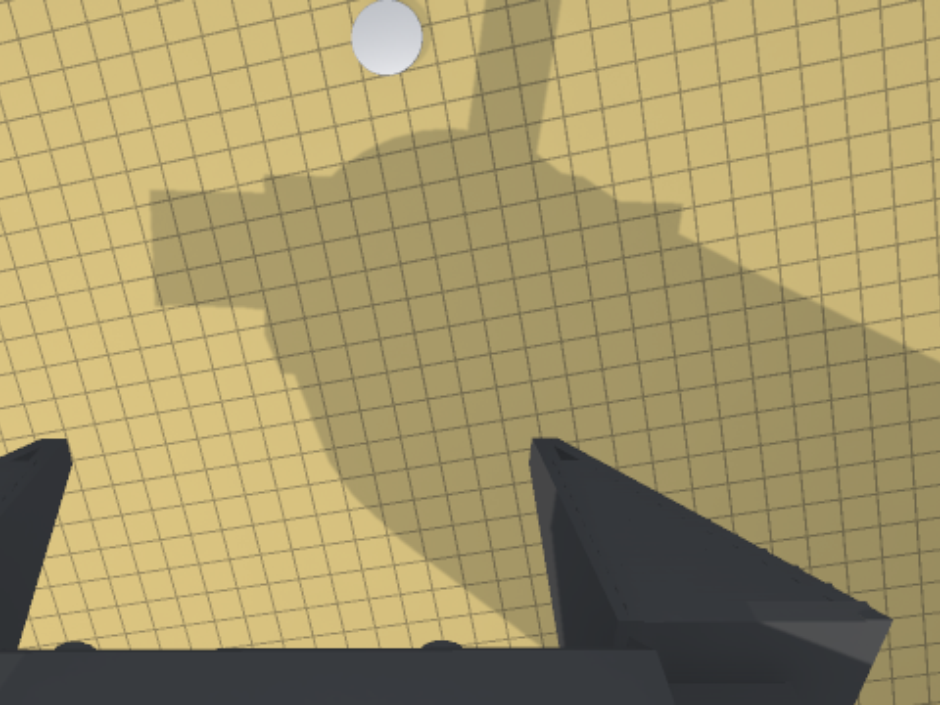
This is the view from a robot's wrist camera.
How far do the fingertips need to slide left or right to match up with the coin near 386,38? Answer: Estimate: 0.6 in to the right.
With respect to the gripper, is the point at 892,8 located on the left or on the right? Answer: For the point at 892,8, it's right.
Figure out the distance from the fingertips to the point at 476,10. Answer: Estimated at 6.2 in.
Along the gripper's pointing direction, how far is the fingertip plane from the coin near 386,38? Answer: 5.8 in or so.
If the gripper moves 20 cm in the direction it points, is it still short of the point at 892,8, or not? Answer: no
